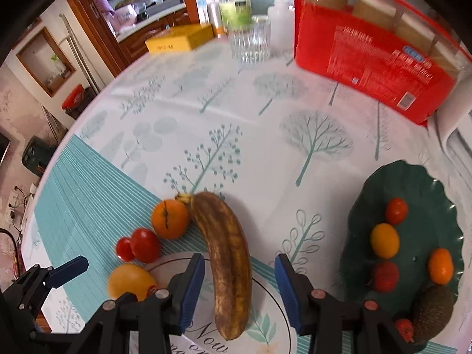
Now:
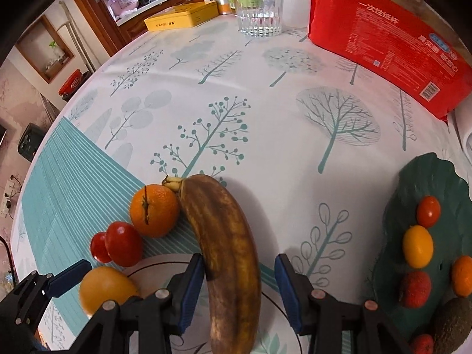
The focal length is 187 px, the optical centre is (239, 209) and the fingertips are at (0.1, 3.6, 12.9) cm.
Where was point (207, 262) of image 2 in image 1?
[211, 254]
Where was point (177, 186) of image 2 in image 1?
[187, 200]
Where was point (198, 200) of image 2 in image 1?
[204, 210]
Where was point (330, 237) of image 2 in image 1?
[306, 236]
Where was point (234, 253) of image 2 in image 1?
[230, 246]
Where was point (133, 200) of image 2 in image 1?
[154, 211]
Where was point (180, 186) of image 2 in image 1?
[190, 200]
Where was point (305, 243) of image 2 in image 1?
[286, 241]
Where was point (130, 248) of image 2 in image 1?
[151, 248]
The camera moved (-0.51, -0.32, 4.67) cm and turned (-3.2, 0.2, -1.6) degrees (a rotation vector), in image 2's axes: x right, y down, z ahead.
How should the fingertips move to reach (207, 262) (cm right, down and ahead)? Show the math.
Match in image 1: (211, 254)
Lens distortion: small
With the camera's turn undone = (211, 254) rotated by (3.2, -0.2, 1.6) degrees = (210, 242)
Disparity in y = 242 − 262 = -20 px
Pixels from centre = 242 − 209 = 33 px
Depth = (focal length × move down − pixels from centre × move ahead) ÷ disparity = (187 × (-0.32) − 33 × 4.67) ÷ (-20) = (-59.84 − 154.11) ÷ (-20) = -213.95 ÷ (-20) = 10.7 cm
Right of the camera ≈ -1.9 cm
Down from the camera ≈ 3.2 cm
From the fingertips = (right, down, depth) − fingertips = (-1.9, 3.2, 10.7) − (0.1, 3.6, 12.9) = (-2.0, -0.4, -2.2) cm
Between the fingers? maybe
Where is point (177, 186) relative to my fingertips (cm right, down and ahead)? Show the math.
Match in image 1: (187, 200)
Lens distortion: small
With the camera's turn undone = (187, 200) rotated by (3.2, -0.2, 1.6) degrees = (186, 188)
Disparity in x = 186 − 177 = 9 px, too small to triangulate
Depth ≈ 13.1 cm
Right of the camera ≈ -4.6 cm
Down from the camera ≈ -1.7 cm
From the fingertips = (right, down, depth) − fingertips = (-4.6, -1.7, 13.1) − (0.1, 3.6, 12.9) = (-4.7, -5.3, 0.2) cm
Between the fingers? no
